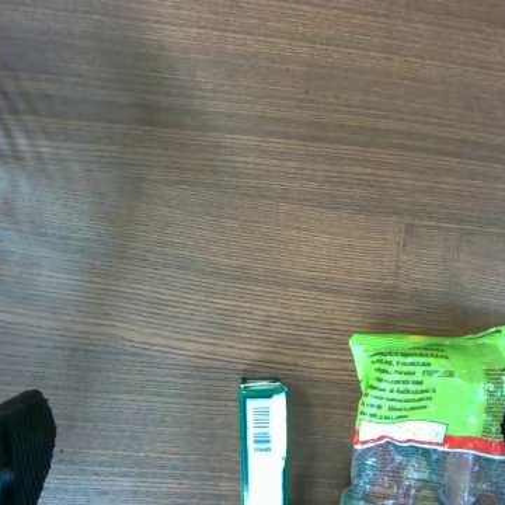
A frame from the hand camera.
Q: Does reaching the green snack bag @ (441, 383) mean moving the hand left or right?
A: Right, as far as I can tell.
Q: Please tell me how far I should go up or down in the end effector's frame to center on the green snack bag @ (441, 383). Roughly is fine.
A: You'd move 10 cm down.
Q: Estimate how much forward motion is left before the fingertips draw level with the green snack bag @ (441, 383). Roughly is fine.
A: That'd be 12 cm.
